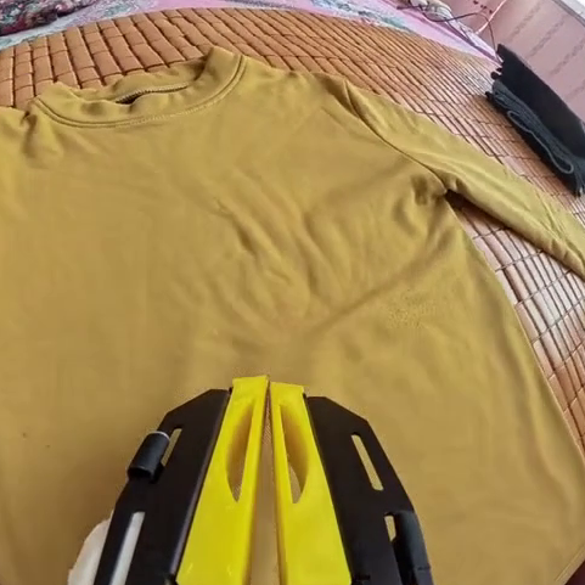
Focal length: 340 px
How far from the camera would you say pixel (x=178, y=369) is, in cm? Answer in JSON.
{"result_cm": 16.2}
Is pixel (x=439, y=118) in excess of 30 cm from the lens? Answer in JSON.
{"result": true}
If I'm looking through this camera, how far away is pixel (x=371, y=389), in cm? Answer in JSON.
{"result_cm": 19.0}
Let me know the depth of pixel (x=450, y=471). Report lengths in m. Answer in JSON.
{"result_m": 0.177}
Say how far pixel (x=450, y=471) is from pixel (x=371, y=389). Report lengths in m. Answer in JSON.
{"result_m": 0.073}
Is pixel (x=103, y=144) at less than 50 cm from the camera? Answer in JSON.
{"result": true}
